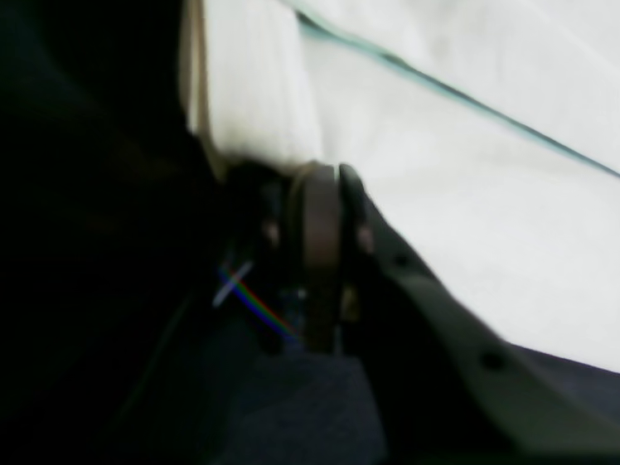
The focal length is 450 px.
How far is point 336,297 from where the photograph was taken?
10.0cm

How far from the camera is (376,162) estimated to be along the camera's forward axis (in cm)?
13.8

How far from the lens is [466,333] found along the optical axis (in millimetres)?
68

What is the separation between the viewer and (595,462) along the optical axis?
0.043m

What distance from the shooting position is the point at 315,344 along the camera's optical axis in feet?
0.339

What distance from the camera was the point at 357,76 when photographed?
131 mm

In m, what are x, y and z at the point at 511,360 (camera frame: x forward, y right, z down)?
(0.064, 0.028, 0.018)

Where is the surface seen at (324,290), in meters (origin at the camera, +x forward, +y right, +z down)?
(0.098, 0.003, 0.012)

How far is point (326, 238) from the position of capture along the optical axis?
0.096 metres

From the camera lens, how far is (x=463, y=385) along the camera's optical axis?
6.1cm

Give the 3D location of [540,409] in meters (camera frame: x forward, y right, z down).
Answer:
(0.057, 0.029, 0.022)

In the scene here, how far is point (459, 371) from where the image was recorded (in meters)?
0.062
